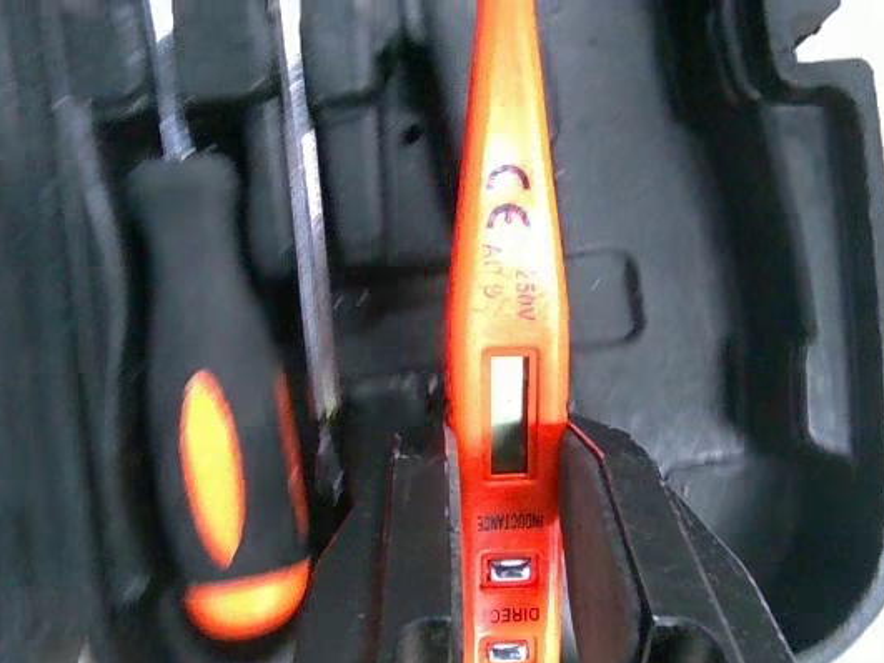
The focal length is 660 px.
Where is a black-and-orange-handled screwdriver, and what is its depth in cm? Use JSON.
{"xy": [228, 485], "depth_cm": 10.5}
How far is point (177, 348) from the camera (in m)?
0.106
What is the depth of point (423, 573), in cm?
6.3
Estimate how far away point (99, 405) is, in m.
0.104
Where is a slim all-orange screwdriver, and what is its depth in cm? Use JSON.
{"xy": [505, 333], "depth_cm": 9.0}
